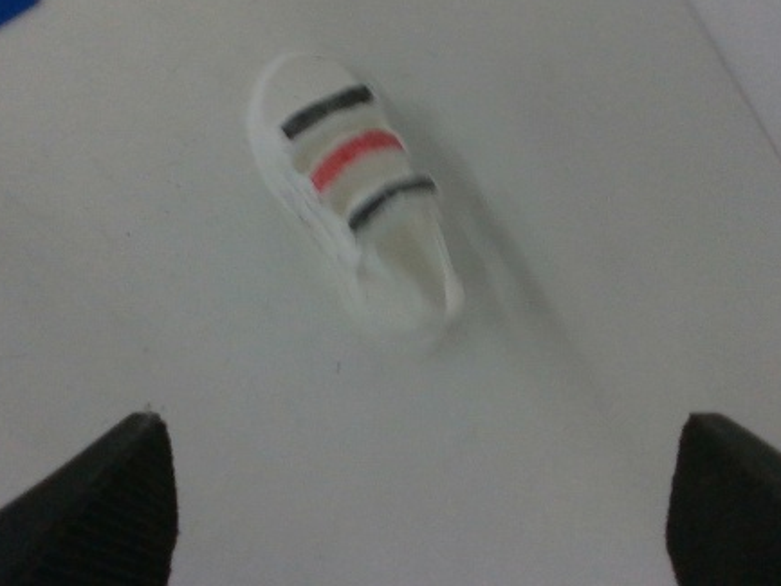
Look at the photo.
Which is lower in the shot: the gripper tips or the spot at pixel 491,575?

the spot at pixel 491,575

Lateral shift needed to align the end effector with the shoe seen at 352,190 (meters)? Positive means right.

-0.017

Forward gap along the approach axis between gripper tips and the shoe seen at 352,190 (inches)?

7.8

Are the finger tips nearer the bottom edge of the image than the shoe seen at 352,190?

yes

